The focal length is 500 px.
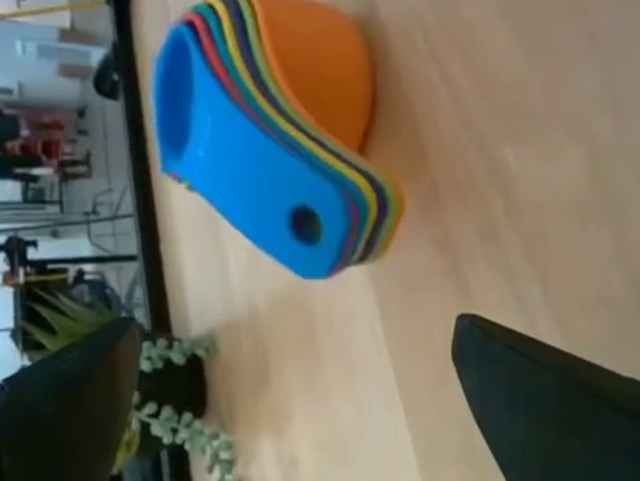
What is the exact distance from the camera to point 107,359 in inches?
3.18

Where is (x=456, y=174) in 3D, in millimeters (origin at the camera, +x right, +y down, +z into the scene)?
(44, -21, 170)

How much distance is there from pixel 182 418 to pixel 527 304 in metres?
0.272

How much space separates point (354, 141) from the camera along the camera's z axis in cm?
19.5

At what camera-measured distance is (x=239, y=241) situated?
0.319m

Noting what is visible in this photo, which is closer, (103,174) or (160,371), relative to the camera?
(160,371)

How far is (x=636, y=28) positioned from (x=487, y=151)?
4.6cm

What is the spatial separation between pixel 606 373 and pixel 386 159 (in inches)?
5.12

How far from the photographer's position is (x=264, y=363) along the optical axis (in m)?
0.293

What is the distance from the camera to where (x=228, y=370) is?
0.341 metres

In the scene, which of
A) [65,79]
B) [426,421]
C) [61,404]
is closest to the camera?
[61,404]

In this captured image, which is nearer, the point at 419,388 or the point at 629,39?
the point at 629,39

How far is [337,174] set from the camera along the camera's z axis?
135mm

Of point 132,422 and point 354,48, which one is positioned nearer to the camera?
point 354,48

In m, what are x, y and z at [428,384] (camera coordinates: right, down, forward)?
(0.038, 0.051, 0.183)

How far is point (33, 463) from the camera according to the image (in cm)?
5.9

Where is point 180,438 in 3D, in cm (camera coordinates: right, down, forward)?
(-9.8, 13.8, 33.7)

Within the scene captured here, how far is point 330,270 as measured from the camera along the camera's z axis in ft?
0.457

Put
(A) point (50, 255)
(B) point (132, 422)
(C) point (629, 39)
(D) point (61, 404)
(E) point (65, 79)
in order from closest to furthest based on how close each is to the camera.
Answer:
(D) point (61, 404) → (C) point (629, 39) → (B) point (132, 422) → (A) point (50, 255) → (E) point (65, 79)

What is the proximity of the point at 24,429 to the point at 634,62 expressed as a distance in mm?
143

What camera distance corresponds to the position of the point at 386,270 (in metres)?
0.201

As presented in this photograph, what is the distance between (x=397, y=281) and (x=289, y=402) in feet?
0.369

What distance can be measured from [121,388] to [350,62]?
0.146 meters
